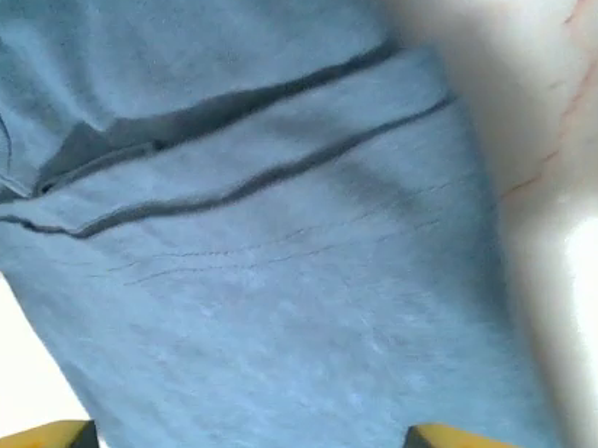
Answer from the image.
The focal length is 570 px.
Q1. Checking: how far is the point at <533, 121> from my camera right now? I need it in metres.
A1. 0.096 m

Q2. Checking: how far is the point at <218, 358> from my camera right now? I need it in metres.
A2. 0.175 m

Q3. Checking: how far is the point at <177, 209> from my camera right now? I need it in metres.
A3. 0.143 m

Q4. Checking: how far is the point at <523, 354> from my camera right now? I need it in metres.
A4. 0.118 m

Q5. Checking: how far is the point at <7, 41> from my camera right now? I need it in metres.
A5. 0.138 m

Q6. Checking: how far is the point at <428, 137> from my camera right now? I need it in metres.
A6. 0.102 m

Q7. How far does the camera sit from the point at <246, 271>? I need it in metres.
A7. 0.145 m

